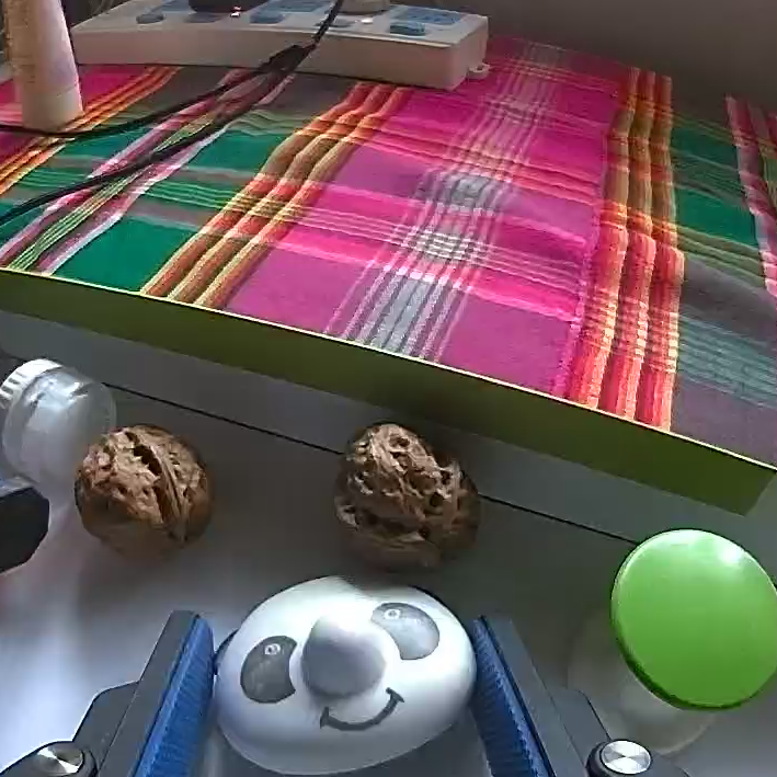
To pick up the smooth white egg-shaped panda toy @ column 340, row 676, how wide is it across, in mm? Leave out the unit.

44

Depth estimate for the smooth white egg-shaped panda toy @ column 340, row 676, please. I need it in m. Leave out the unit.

0.100

